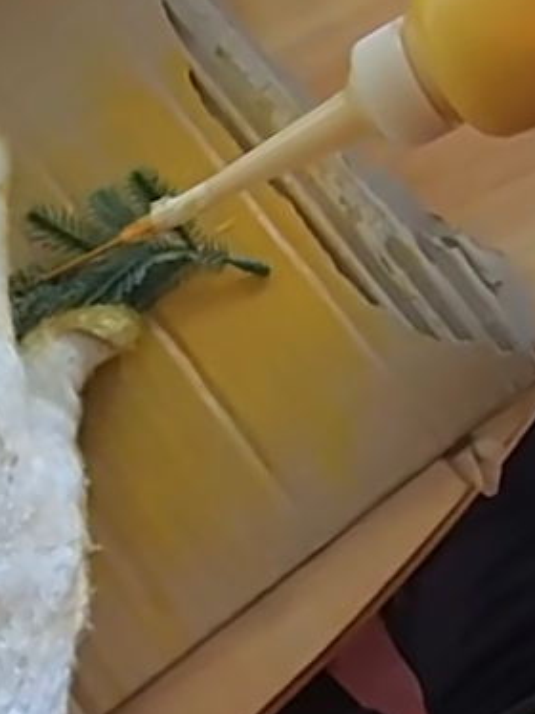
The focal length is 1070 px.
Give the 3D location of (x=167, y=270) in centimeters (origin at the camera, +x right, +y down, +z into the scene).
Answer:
(-2.9, -2.5, 31.2)

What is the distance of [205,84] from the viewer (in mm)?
329

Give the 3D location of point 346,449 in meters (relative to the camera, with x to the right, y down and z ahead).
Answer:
(0.022, 0.026, 0.299)

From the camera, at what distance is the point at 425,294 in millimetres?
309

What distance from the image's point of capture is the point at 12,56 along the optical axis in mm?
335

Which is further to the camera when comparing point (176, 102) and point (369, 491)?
point (176, 102)

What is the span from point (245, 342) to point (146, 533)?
60 millimetres

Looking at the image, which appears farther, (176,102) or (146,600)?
(176,102)

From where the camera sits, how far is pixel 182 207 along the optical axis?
286 millimetres

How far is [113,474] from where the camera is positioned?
300mm

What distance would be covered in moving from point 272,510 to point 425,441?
0.153 ft

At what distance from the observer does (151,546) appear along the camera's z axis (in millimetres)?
296

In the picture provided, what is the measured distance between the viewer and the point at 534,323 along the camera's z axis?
0.309 meters

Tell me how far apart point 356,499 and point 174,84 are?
5.47 inches

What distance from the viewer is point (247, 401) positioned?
0.304 m

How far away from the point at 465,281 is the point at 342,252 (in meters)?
0.037

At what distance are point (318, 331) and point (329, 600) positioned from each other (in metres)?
0.075

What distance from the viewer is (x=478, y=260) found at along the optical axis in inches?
12.37

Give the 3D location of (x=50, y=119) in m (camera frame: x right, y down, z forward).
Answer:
(-0.067, -0.074, 0.330)

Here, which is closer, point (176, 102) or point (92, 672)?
point (92, 672)
